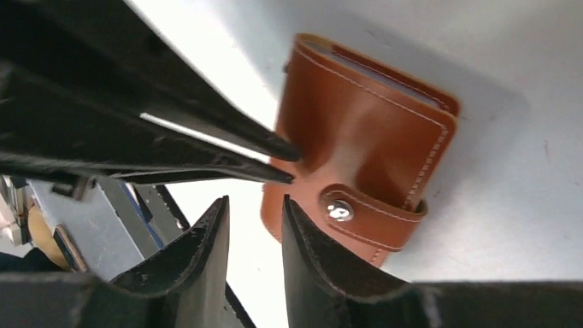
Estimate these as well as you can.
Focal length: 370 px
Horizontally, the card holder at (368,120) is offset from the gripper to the right.
